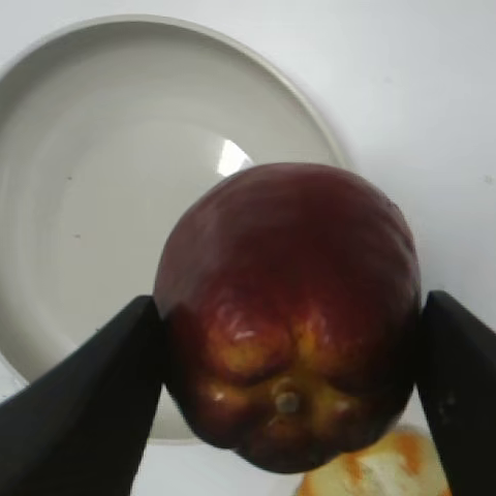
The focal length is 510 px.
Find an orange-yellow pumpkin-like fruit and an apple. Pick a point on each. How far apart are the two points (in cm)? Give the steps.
Orange-yellow pumpkin-like fruit: pixel (378, 478), depth: about 25.2 cm
Apple: pixel (290, 311), depth: about 9.6 cm
Gap across the image: about 11.5 cm
Depth gap = 25.2 - 9.6 = 15.6 cm
Total distance = sqrt(gap across the image^2 + depth gap^2) = sqrt(11.5^2 + 15.6^2) = 19.4 cm
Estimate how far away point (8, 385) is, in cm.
29.2
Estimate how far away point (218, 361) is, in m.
0.10
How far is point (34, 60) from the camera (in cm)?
23.3
